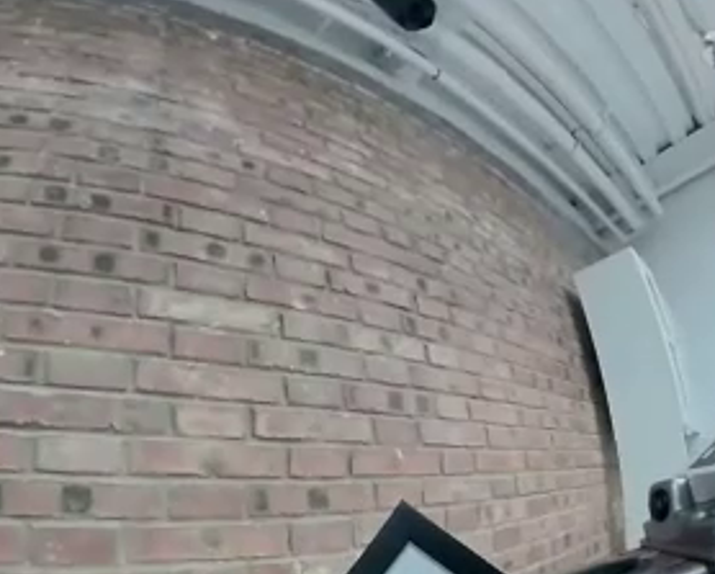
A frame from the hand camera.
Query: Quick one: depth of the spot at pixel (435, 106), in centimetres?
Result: ~186.5 cm
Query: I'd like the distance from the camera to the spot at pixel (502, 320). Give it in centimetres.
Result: ~127.6 cm
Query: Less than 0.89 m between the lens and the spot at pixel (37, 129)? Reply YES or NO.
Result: YES
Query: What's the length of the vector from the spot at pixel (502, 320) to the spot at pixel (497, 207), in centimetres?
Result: ~63.6 cm
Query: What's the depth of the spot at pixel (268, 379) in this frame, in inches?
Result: ~24.5 in
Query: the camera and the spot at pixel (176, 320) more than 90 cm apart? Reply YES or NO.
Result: NO
